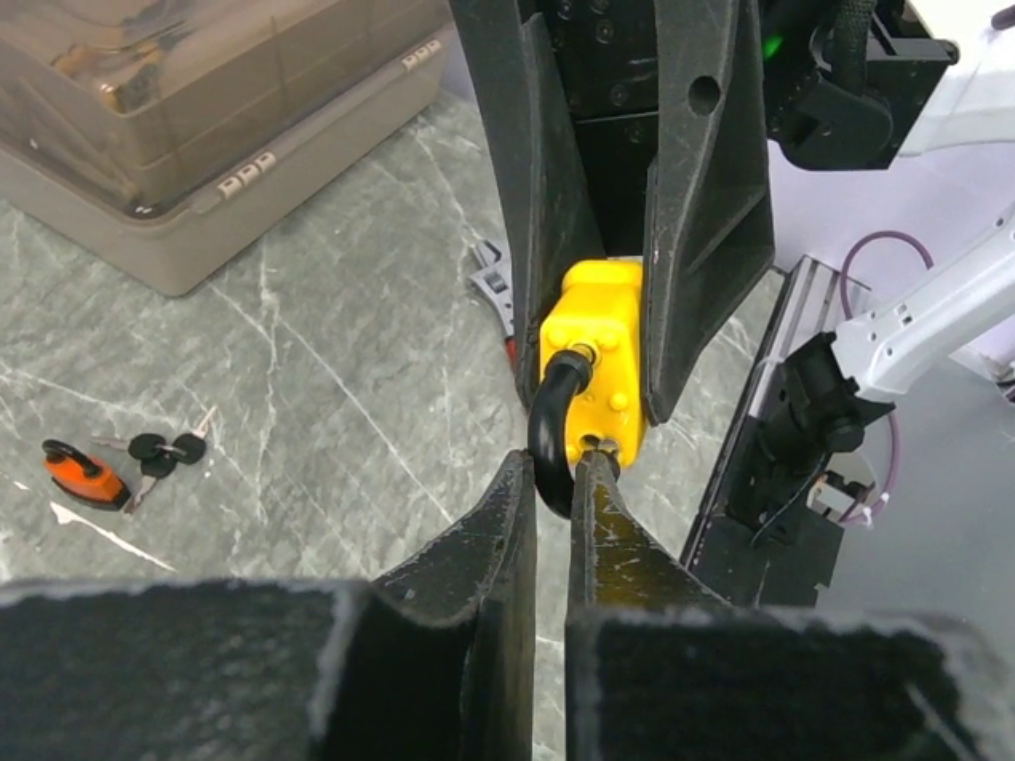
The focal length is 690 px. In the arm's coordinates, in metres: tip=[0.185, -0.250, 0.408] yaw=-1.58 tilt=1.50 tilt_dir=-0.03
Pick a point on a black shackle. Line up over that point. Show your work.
Black shackle: pixel (547, 430)
Spot straight below the gripper: (421, 735)
Error right in the image: about -0.006 m (measured parallel to the ground, though from here the point appears right of the landing spot)
Error up in the image: about 0.004 m
Image right, in the arm's axes = (cos(yaw), sin(yaw)) = (cos(-1.58), sin(-1.58)) = (-0.009, -1.000)
Image up, in the arm's axes = (-sin(yaw), cos(yaw)) = (1.000, -0.009)
Move = error right * image right + error up * image up = -0.006 * (-0.009, -1.000) + 0.004 * (1.000, -0.009) = (0.004, 0.006) m
Goal = tip + move = (0.185, -0.250) + (0.004, 0.006) = (0.189, -0.244) m
Distance to move = sqrt(0.004^2 + 0.006^2) = 0.007 m
Lined up to begin with (within 0.02 m)? 0.007 < 0.02, so yes
